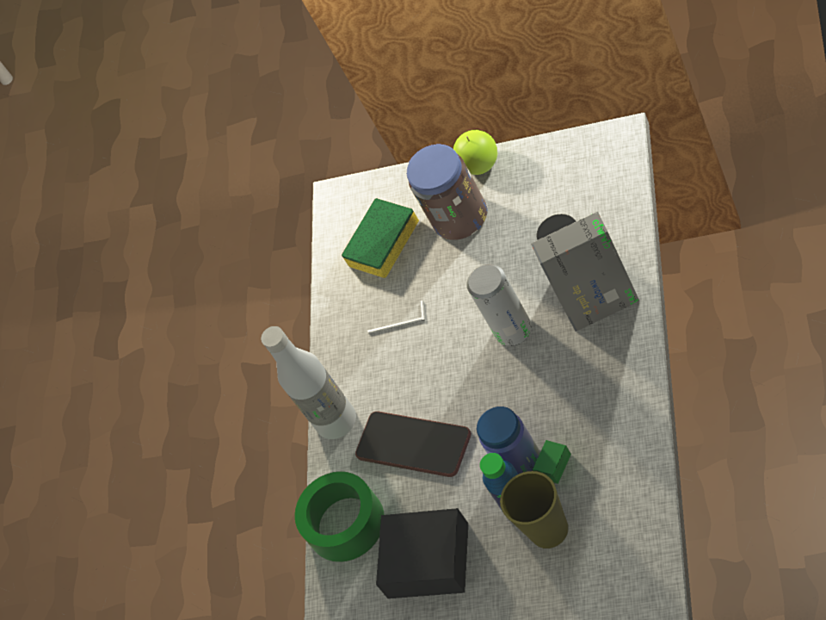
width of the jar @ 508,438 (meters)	0.06
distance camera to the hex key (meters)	2.87
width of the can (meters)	0.05
